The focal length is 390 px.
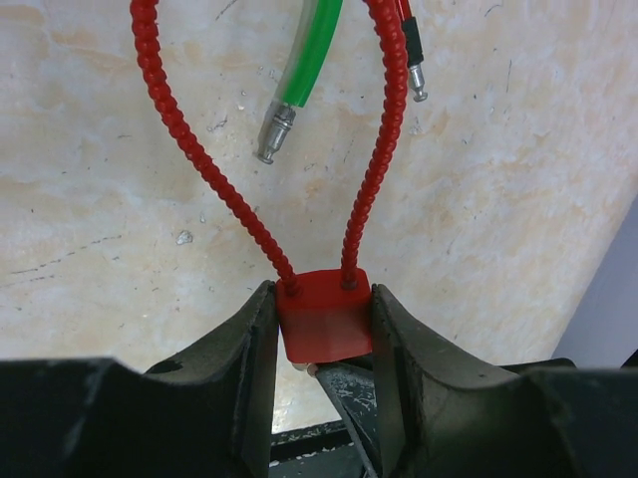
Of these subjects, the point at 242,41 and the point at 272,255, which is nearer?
the point at 272,255

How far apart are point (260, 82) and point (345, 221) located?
110 millimetres

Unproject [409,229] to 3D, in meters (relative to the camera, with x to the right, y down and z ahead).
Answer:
(0.068, -0.008, 0.313)

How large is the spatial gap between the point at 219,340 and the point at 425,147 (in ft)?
0.79

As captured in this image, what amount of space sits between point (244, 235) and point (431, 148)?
15.4 centimetres

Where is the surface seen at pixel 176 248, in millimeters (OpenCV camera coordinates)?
(-82, 5, 217)

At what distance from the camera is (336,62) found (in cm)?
22.4

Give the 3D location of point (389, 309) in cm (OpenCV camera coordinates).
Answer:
(1.8, 2.0, 11.1)

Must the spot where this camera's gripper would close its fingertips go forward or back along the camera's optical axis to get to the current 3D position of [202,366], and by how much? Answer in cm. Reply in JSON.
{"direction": "back", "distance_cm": 7.9}

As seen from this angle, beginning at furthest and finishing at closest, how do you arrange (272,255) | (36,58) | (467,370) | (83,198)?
(83,198)
(36,58)
(272,255)
(467,370)

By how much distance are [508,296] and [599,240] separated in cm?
19.2

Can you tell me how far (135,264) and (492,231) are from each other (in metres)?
0.32

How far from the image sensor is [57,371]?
34 mm

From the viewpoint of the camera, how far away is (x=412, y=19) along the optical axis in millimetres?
224

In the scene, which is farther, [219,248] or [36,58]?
[219,248]

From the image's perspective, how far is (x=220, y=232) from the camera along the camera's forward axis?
228 mm

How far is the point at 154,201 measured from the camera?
0.20 metres

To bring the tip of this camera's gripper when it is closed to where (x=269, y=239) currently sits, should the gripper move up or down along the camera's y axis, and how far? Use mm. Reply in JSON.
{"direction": "up", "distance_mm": 19}

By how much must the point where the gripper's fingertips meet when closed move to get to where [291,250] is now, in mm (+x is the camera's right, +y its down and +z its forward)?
(-23, -12, 111)

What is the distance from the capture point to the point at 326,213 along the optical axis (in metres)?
0.26

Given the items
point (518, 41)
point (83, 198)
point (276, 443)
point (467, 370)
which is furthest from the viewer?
point (276, 443)

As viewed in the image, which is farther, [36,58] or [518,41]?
[518,41]

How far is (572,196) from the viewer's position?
437mm

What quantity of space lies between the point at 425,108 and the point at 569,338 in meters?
0.52

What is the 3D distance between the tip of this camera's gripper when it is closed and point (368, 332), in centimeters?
2.3

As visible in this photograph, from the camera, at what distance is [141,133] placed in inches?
7.32

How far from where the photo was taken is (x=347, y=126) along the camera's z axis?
245 millimetres
